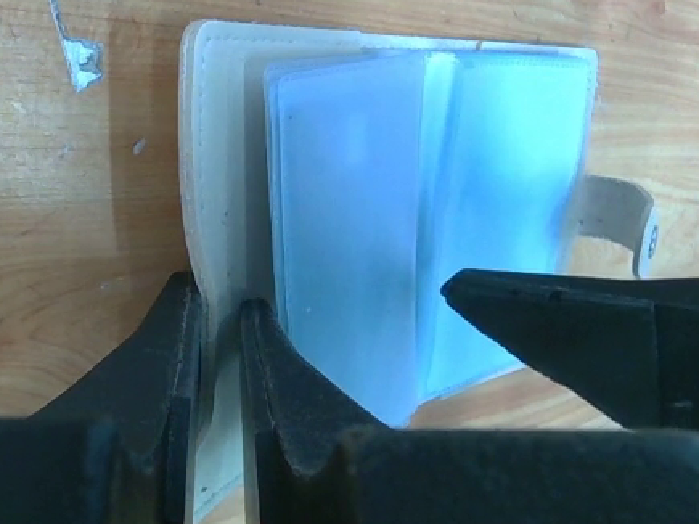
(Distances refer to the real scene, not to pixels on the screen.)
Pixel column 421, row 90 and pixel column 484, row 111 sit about 3.0 centimetres from each other.
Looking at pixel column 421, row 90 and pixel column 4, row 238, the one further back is pixel column 421, row 90.
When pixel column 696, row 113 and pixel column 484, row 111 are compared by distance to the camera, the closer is pixel column 484, row 111.
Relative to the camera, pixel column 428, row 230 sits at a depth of 18.6 centimetres.
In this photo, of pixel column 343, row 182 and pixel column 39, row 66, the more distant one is pixel column 343, row 182.
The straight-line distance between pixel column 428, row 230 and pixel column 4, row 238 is 10.7 centimetres.
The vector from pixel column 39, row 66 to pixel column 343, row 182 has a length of 6.7 centimetres.
